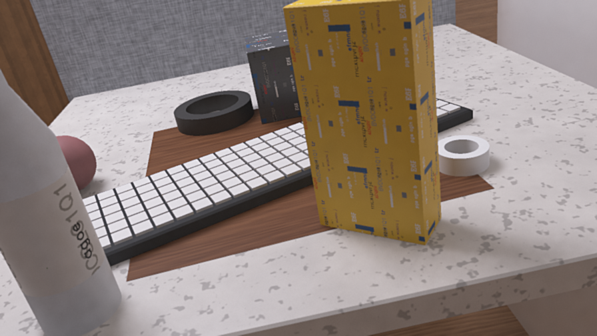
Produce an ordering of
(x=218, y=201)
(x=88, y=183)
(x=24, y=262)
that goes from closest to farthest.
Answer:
(x=24, y=262) < (x=218, y=201) < (x=88, y=183)

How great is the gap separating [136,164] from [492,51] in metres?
0.565

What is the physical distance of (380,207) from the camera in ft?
1.294

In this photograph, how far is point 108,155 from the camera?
0.671 metres

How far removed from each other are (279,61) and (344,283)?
0.357 meters

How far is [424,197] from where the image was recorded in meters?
0.374

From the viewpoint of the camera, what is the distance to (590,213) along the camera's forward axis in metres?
0.391

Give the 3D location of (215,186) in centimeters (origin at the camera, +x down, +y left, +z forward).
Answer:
(1.8, 8.2, 50.1)

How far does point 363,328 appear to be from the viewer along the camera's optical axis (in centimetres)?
35.2

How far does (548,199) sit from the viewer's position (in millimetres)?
417

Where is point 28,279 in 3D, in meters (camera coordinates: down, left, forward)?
(0.075, 0.181, 0.339)

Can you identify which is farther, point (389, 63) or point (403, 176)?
point (403, 176)

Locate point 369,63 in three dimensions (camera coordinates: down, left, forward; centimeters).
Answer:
(-7.0, -4.8, 34.1)

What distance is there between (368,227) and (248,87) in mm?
489

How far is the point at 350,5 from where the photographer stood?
328 millimetres

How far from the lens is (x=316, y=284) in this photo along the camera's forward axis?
1.217 ft

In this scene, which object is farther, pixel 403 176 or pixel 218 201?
pixel 218 201

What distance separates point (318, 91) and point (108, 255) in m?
0.227

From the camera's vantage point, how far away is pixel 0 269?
1.517 feet

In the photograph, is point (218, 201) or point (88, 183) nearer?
point (218, 201)

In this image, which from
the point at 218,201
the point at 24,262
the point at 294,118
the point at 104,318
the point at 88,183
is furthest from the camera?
the point at 294,118

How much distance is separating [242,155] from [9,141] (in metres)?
0.275

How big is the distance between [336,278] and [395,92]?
5.58 inches
